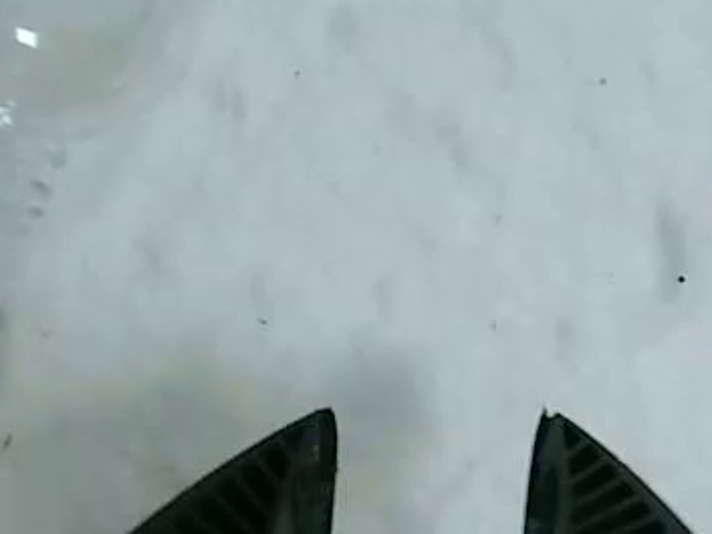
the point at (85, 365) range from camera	14.2 centimetres
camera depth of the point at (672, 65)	16.2 centimetres
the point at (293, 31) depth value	15.6 centimetres
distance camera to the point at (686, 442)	14.9 centimetres
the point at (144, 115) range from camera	15.1 centimetres
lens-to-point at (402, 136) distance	15.4 centimetres
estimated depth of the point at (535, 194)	15.5 centimetres
